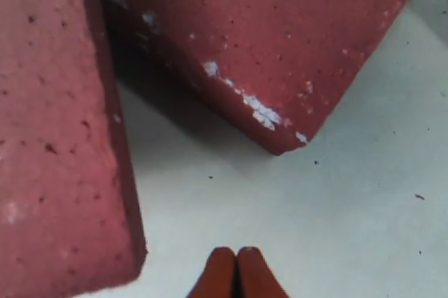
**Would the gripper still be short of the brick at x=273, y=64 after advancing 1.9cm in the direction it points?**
Yes.

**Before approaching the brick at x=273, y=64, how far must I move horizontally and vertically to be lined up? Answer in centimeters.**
Roughly 1.3cm right and 5.9cm up.

